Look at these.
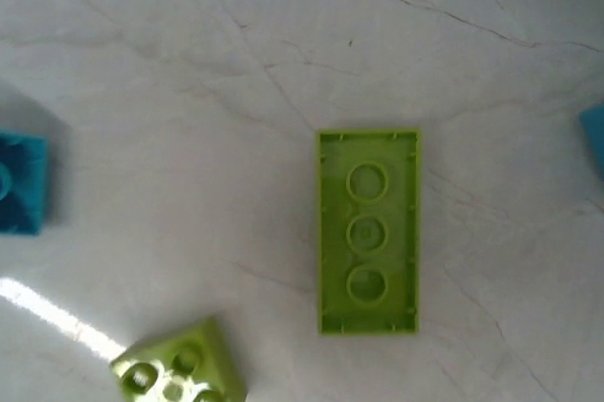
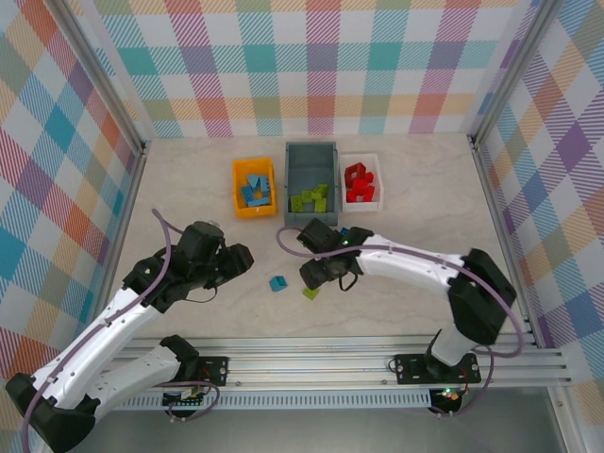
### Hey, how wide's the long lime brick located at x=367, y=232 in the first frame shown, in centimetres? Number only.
3.0

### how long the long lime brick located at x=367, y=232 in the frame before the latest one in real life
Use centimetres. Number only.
6.3

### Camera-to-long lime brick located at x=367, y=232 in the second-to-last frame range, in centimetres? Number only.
15.1

